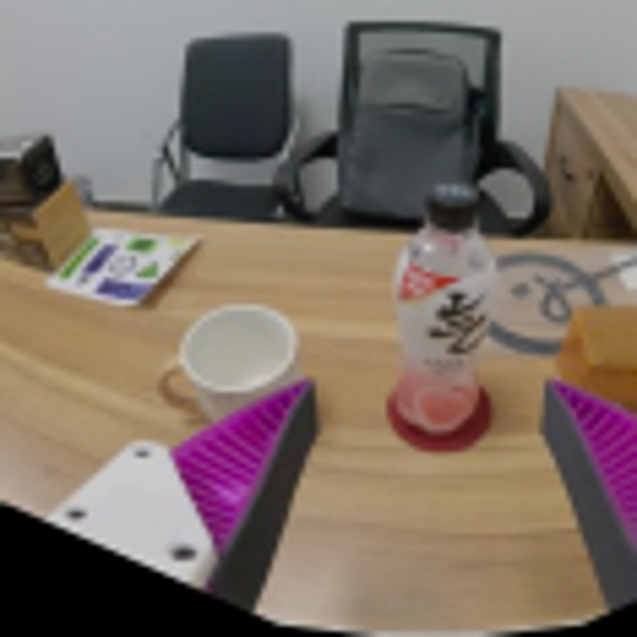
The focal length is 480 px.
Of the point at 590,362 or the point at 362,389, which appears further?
the point at 362,389

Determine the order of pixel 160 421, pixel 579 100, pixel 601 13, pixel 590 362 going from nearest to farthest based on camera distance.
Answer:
pixel 590 362 < pixel 160 421 < pixel 579 100 < pixel 601 13

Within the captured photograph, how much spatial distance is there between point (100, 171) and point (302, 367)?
6.251 ft

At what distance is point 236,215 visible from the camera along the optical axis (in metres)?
1.325

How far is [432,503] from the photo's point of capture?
13.33 inches

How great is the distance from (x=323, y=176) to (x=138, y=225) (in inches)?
44.50

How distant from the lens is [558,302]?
18.58 inches

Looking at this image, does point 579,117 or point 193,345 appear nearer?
point 193,345

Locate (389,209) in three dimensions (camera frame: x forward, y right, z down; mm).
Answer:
(1080, 163, -253)

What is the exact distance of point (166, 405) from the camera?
429 mm

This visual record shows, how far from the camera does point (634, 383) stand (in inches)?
12.80

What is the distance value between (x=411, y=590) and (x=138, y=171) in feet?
6.476

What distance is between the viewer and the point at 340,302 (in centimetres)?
51.2

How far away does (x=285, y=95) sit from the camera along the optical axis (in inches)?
51.55

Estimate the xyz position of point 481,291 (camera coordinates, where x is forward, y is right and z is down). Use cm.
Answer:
(27.2, 9.6, -1.5)

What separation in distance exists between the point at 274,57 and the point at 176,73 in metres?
0.532

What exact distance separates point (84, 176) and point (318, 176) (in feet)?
3.440

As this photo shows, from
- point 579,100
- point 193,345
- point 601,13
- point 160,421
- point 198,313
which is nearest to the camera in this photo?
point 193,345

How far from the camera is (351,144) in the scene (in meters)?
1.083

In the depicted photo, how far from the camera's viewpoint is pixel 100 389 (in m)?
0.443

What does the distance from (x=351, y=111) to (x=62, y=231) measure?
0.817m

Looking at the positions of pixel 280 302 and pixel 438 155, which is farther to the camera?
pixel 438 155

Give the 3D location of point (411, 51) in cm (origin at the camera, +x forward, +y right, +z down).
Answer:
(98.2, 20.0, -62.5)
